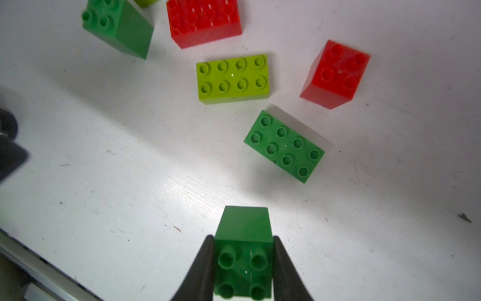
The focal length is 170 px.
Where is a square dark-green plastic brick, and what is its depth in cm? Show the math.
Location: (243, 239)
Edge pixels: (214, 251), (273, 254)
Size in the image = sqrt((273 - 214)^2 + (254 - 251)^2) = 59 px
True size ≈ 2.8 cm
Depth = focal length * true size / size in the image = 170 * 2.8 / 59 = 8.1 cm
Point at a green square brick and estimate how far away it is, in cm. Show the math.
Location: (234, 79)
Edge pixels: (197, 84), (268, 75)
Size in the image = sqrt((268 - 197)^2 + (84 - 75)^2) = 72 px
True size ≈ 6.3 cm
Depth = focal length * true size / size in the image = 170 * 6.3 / 72 = 14.9 cm
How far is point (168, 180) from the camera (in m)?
0.179
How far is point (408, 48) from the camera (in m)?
0.151
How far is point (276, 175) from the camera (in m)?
0.168
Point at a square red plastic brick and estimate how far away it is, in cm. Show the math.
Location: (203, 21)
Edge pixels: (170, 25), (238, 14)
Size in the image = sqrt((238 - 170)^2 + (25 - 14)^2) = 69 px
True size ≈ 6.2 cm
Depth = focal length * true size / size in the image = 170 * 6.2 / 69 = 15.3 cm
